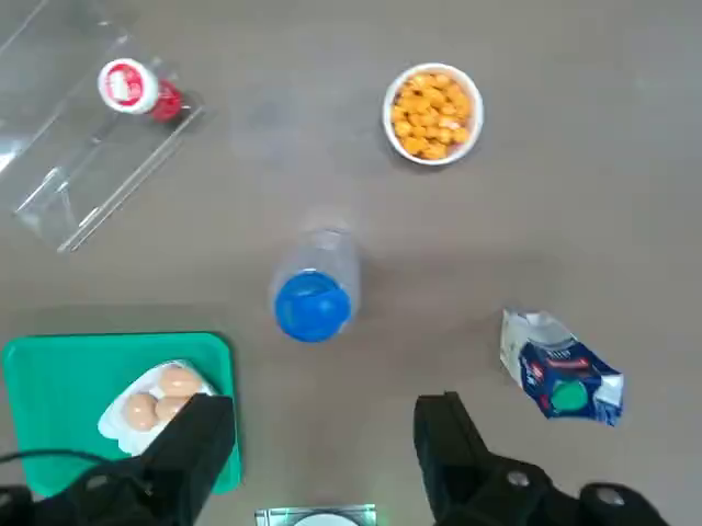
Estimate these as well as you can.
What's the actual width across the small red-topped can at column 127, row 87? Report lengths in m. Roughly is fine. 0.05 m.
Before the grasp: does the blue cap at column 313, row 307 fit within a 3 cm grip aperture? No.
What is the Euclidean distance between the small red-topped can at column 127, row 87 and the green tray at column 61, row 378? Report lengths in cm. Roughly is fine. 45 cm.
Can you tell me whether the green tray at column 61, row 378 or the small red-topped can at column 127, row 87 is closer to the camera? The small red-topped can.
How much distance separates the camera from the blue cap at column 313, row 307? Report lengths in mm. 363 mm.
